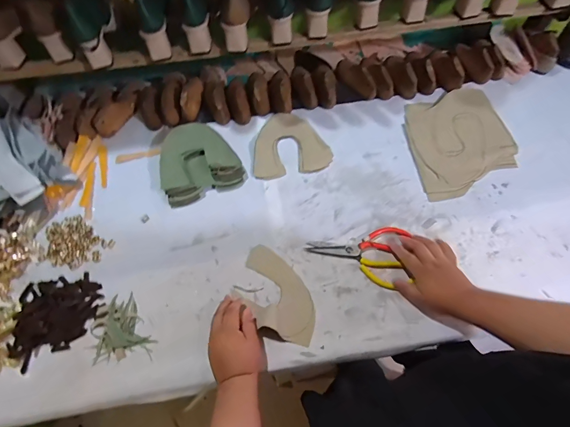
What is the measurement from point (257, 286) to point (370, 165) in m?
0.36

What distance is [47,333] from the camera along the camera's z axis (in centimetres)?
60.5

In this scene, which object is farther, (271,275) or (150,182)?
(150,182)

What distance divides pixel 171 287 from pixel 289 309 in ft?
0.76

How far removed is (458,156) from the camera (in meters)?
0.73

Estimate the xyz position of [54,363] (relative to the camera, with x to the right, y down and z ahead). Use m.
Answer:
(-0.406, 0.265, 0.589)

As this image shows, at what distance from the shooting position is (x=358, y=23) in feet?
2.59

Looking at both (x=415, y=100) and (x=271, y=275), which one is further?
(x=415, y=100)

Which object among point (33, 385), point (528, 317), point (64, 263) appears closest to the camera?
point (528, 317)

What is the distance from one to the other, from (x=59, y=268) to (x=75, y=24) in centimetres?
49.5

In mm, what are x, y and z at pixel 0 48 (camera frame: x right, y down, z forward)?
(-633, -368, 743)

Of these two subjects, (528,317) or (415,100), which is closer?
(528,317)

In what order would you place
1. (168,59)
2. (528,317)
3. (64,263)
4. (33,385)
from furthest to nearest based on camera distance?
(168,59) > (64,263) > (33,385) > (528,317)

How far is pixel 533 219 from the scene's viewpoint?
0.66 metres

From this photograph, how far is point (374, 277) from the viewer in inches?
24.56

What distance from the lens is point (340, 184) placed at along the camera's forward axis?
0.73m

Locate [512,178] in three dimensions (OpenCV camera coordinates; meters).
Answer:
(0.481, -0.074, 0.705)

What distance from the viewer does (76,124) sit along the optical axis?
78.8 cm

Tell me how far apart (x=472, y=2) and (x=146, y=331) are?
0.97 meters

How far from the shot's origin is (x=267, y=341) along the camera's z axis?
1.922 feet

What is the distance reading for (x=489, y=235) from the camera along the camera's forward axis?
25.79 inches

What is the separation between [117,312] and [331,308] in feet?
1.30

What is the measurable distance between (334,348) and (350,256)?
170 millimetres
